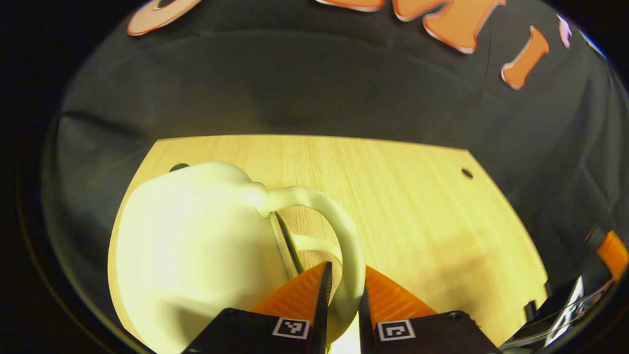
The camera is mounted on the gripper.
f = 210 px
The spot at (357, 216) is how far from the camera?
451 mm.
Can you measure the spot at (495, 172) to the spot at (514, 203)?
436 mm.
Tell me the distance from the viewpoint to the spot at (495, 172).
807 mm.
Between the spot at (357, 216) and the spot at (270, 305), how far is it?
388 mm.
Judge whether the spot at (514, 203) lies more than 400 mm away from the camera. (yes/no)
Yes.
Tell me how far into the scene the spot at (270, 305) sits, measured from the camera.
85 mm.
